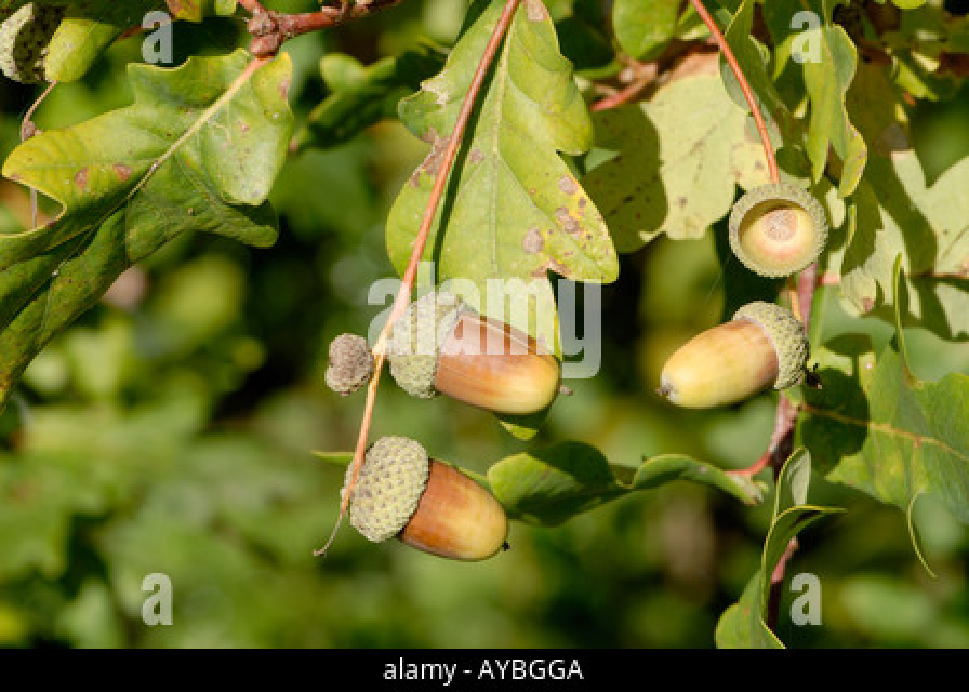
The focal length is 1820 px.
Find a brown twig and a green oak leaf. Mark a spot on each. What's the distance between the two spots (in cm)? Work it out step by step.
Brown twig: at (630, 89), depth ≈ 36.6 cm
Green oak leaf: at (593, 481), depth ≈ 34.3 cm
Difference across the image ≈ 7.7 cm
Depth difference = 36.6 - 34.3 = 2.3 cm
Distance = sqrt(difference across the image^2 + depth difference^2) = sqrt(7.7^2 + 2.3^2) = 8.0 cm
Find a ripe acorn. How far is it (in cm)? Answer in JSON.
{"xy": [470, 357], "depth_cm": 31.1}
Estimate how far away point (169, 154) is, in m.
0.328
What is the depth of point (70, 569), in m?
0.482
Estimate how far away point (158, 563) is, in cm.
48.6
